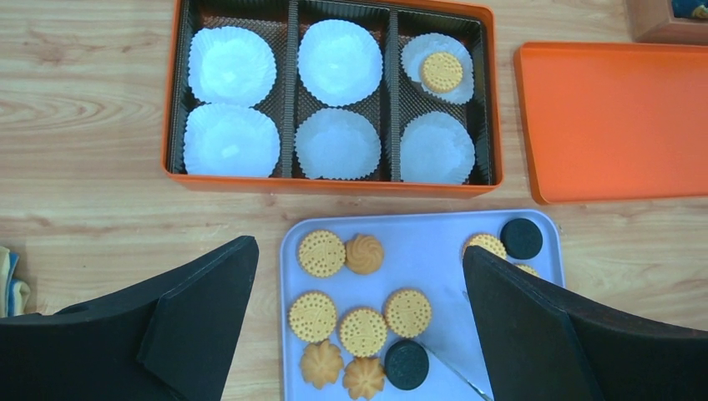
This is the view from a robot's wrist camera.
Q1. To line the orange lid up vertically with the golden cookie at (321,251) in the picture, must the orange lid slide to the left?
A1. yes

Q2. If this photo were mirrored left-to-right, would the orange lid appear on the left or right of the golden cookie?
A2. left

